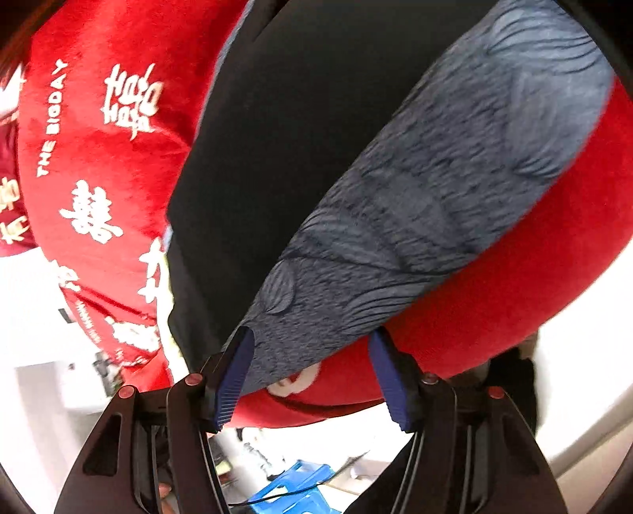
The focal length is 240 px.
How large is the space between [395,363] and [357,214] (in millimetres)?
58

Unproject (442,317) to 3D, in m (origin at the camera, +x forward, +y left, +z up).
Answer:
(0.092, -0.057, -0.021)

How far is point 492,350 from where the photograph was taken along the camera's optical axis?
85mm

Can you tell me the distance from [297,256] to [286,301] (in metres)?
0.025

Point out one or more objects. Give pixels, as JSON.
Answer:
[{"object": "red cloth", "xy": [99, 166]}, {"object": "blue crate", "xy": [293, 482]}]

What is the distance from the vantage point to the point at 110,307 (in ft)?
2.524

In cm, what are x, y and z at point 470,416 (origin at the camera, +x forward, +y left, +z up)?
(5.6, -5.3, -4.9)

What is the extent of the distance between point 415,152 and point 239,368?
10.6 centimetres

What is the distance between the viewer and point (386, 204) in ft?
0.251

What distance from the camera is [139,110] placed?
0.298m

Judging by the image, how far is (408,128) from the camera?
0.206ft

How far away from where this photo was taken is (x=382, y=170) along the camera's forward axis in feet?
0.241

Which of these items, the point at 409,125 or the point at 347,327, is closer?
the point at 409,125

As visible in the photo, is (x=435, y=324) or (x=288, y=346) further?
(x=288, y=346)

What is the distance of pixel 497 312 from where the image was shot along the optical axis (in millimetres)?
76

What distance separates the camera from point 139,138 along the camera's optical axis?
34.9 cm

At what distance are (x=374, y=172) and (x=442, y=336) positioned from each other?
2.98 inches

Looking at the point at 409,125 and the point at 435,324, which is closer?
the point at 409,125
